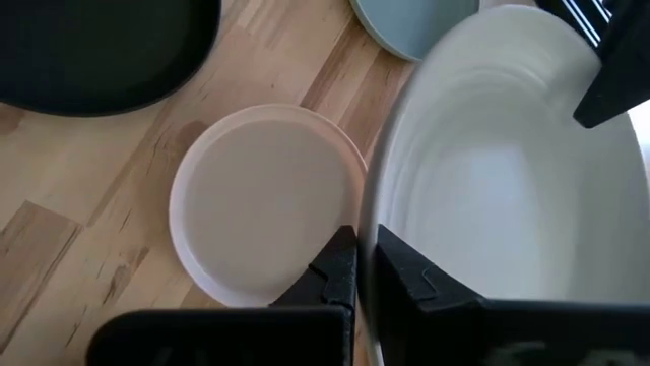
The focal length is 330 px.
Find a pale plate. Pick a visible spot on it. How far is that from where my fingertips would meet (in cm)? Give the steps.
Where the fingertips would meet: at (362, 239), depth ≈ 10.9 cm
Pale plate: at (267, 188), depth ≈ 30.6 cm
Ahead = object depth − fingertip depth = 30.6 − 10.9 = 19.7 cm
Right of the fingertips ≈ -6.9 cm
Down from the fingertips ≈ -1.4 cm
Total distance = √(ahead² + right² + down²) = √(19.7² + (-6.9)² + (-1.4)²) = 20.9 cm
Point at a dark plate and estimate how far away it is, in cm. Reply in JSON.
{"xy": [100, 56], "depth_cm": 24.6}
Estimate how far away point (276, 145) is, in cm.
30.8
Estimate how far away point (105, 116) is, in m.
0.25
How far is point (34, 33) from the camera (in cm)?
22.9
